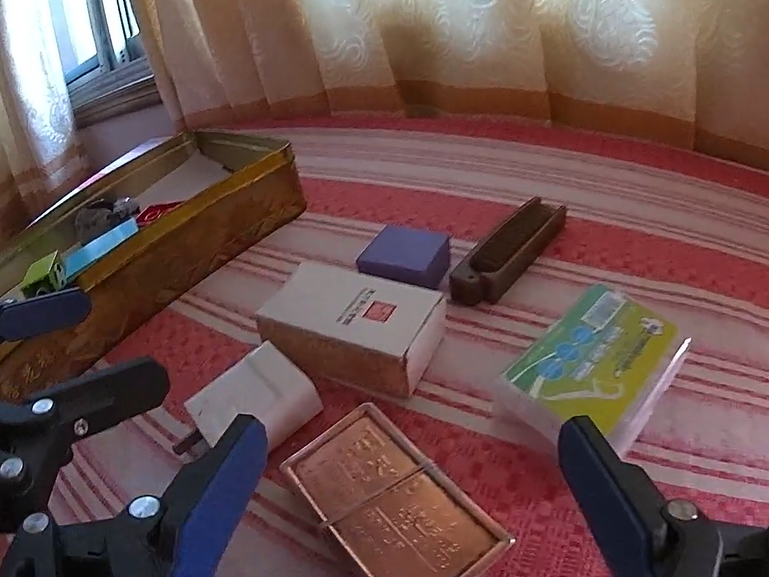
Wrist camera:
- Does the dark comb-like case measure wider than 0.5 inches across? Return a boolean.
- True
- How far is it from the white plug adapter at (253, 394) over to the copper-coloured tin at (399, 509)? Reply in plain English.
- The estimated distance from the copper-coloured tin to the white plug adapter is 2.9 inches.
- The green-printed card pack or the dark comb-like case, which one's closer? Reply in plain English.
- Between the dark comb-like case and the green-printed card pack, the one that comes first in depth is the green-printed card pack.
